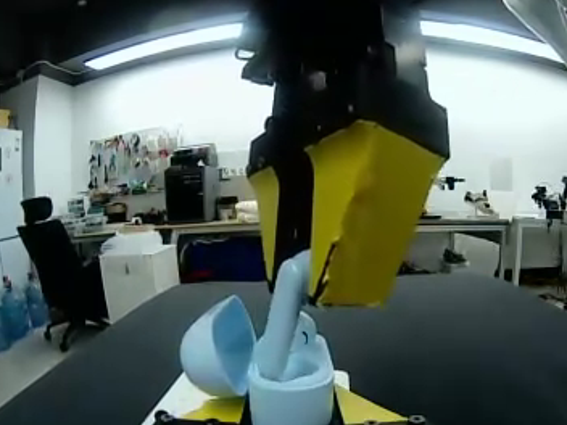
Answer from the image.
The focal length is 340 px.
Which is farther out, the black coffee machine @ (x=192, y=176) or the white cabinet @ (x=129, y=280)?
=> The black coffee machine
